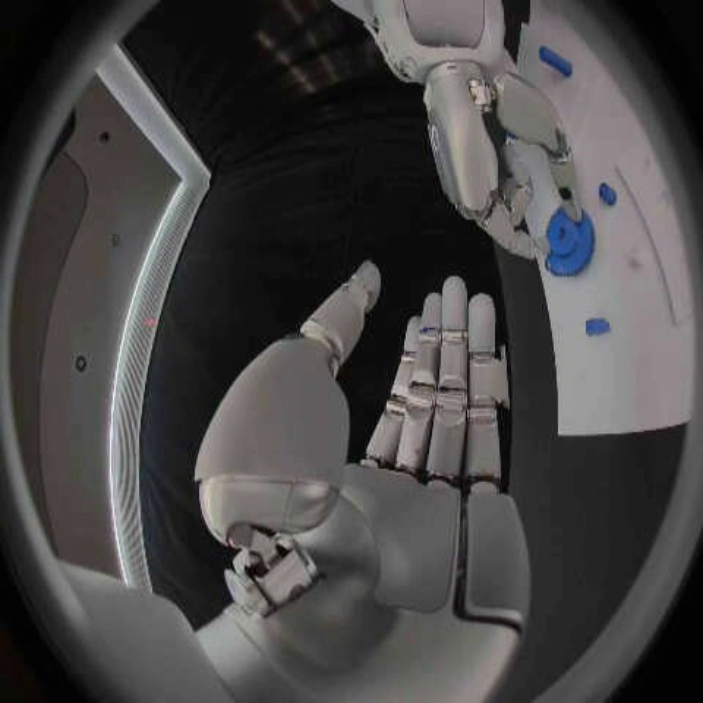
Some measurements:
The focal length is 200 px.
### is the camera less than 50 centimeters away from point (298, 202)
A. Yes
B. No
B.

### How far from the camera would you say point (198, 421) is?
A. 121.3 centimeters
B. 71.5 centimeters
B.

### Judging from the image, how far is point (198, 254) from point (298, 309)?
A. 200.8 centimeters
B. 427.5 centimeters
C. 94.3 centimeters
C.

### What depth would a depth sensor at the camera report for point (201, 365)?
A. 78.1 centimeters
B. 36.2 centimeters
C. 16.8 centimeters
A.

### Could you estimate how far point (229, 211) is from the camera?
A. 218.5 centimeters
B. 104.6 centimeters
B.

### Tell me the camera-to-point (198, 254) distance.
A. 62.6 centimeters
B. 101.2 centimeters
B.

